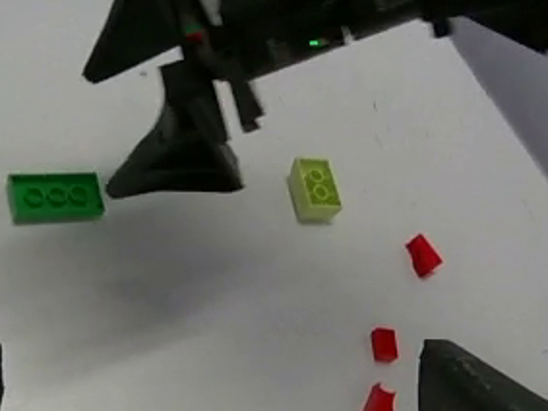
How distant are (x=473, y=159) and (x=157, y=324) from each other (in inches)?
15.69

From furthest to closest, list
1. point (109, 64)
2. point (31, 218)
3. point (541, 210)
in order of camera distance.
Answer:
1. point (541, 210)
2. point (31, 218)
3. point (109, 64)

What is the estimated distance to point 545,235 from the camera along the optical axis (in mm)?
764

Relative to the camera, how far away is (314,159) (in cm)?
64.3

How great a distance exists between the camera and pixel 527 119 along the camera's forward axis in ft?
2.889

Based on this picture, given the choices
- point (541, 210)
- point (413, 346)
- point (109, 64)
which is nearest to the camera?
point (109, 64)

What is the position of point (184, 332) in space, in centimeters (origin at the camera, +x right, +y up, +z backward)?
(-6.3, -9.0, -52.9)

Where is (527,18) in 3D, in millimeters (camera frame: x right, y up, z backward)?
(109, 80, -341)

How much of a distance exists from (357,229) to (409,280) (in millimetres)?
62

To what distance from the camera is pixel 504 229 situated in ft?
2.433

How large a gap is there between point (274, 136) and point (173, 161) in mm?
267

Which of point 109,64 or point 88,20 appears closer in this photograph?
point 109,64

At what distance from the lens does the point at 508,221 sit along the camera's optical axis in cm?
75.0

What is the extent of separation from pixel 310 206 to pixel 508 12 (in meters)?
0.297

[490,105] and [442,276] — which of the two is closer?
[442,276]

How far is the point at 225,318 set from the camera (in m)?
0.550

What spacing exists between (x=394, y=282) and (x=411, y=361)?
0.071 meters

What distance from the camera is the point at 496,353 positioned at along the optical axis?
2.157 ft

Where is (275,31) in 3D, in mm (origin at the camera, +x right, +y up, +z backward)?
(1, 84, -382)

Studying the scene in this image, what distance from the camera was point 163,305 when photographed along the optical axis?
1.749 feet

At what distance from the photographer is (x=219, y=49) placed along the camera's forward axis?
36.4 centimetres

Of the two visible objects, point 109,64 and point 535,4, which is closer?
point 535,4

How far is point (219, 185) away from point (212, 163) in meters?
0.017
